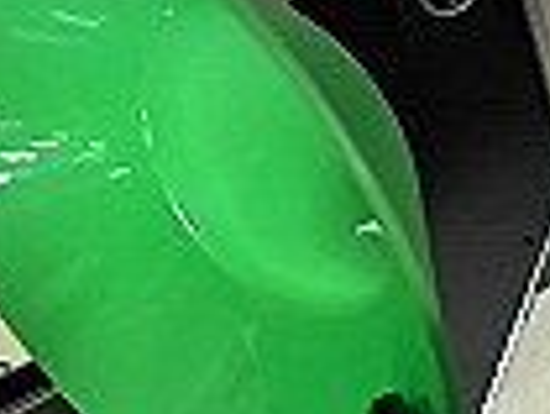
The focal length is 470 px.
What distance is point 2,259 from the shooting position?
0.693 feet

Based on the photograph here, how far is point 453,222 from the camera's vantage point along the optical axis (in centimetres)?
42.7

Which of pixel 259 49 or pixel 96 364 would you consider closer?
pixel 259 49

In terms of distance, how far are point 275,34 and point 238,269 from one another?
0.421 feet

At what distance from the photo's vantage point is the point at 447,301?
43.2cm

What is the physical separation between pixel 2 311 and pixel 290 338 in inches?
4.72

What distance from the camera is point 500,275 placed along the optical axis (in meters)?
0.409

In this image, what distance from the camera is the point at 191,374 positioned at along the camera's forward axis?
206 mm

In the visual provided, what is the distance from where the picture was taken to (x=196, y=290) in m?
0.213

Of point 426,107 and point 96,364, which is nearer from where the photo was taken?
point 96,364

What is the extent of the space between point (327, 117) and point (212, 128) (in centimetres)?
10.5

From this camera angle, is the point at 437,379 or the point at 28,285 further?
the point at 28,285

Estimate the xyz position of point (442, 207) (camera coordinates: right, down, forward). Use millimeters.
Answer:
(158, 0, 431)

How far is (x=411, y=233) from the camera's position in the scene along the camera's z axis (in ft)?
0.325

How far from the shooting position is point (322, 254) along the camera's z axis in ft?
0.606

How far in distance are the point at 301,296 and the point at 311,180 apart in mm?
47

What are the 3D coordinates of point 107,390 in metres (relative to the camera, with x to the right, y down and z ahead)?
(-0.070, 0.078, 0.211)
